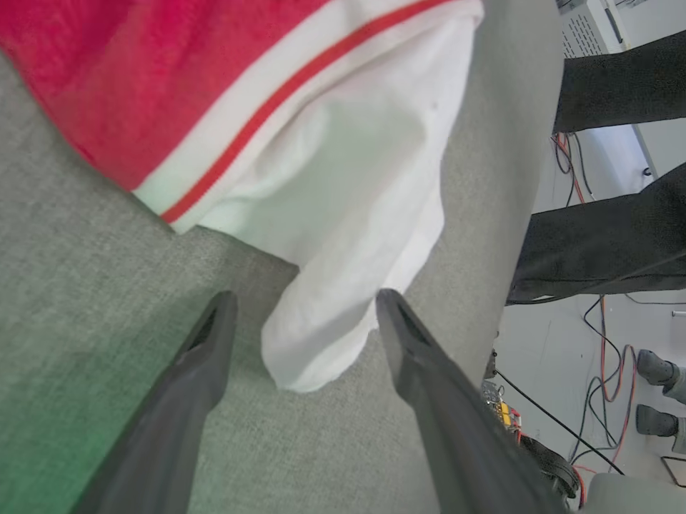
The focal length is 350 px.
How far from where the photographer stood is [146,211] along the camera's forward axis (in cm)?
10.1

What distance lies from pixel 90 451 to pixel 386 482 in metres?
0.14

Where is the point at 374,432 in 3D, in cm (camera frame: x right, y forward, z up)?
(1.5, 17.3, -8.5)

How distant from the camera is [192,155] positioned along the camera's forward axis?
0.09 m

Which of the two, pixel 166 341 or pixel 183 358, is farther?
pixel 166 341

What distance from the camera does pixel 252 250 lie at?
0.407 feet

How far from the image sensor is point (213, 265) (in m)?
0.11

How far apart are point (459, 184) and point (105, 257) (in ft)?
0.67

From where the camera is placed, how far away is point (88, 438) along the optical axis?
89 mm

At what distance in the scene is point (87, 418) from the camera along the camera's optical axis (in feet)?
0.29

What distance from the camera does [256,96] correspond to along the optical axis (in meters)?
0.09

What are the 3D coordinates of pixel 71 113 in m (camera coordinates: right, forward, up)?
(-0.072, 0.084, 0.038)

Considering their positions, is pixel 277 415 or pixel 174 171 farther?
pixel 277 415

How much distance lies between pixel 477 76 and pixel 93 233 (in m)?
0.26

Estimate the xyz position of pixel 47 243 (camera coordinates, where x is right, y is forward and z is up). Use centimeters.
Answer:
(-7.8, 8.4, 0.4)

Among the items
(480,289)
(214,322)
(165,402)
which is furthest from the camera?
(480,289)

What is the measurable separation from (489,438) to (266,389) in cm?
8.5

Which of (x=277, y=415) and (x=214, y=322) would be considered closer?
(x=214, y=322)

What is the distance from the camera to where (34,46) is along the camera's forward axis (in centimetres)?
7.9

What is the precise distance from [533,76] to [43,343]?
400 millimetres

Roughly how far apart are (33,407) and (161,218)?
0.197ft

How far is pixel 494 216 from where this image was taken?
0.27 meters

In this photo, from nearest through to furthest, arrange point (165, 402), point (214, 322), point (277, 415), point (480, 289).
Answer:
1. point (165, 402)
2. point (214, 322)
3. point (277, 415)
4. point (480, 289)
